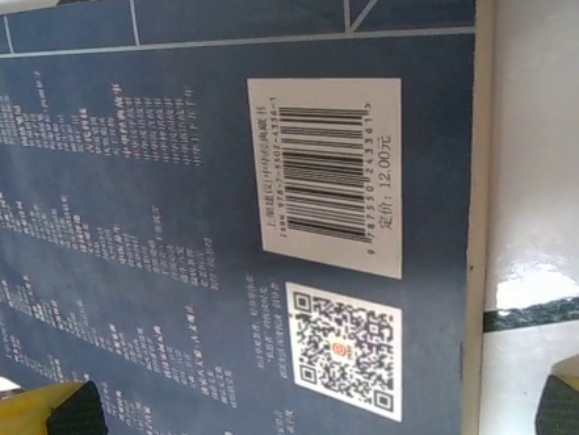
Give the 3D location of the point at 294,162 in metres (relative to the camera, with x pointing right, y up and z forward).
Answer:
(0.001, 0.010, 0.092)

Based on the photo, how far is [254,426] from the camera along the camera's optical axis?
0.125m

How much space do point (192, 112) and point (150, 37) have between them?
0.017m

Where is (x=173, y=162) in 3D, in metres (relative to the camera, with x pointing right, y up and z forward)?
(-0.024, 0.012, 0.111)

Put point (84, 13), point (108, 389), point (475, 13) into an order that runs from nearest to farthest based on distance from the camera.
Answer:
point (475, 13) → point (84, 13) → point (108, 389)

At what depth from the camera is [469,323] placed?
86 mm

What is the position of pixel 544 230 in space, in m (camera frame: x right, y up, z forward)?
(0.041, -0.002, 0.081)

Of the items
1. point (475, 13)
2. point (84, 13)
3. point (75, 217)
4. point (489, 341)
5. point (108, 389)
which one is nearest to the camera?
point (475, 13)

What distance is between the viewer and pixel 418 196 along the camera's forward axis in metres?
0.081

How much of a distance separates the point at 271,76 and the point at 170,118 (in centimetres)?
2.8

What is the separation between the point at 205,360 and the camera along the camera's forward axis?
12.8cm

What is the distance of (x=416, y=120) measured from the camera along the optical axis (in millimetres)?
77

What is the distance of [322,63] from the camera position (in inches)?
3.29

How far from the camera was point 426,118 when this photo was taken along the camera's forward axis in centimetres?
7.6

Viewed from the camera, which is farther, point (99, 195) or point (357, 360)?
point (99, 195)

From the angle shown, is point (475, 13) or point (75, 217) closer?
point (475, 13)

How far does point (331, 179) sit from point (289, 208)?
1.1 cm

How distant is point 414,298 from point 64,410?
0.059 meters

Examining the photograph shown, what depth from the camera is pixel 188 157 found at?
0.354 feet

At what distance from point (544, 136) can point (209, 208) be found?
2.55 inches

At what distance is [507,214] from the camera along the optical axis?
0.274 ft

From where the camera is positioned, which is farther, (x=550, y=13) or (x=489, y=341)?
(x=489, y=341)
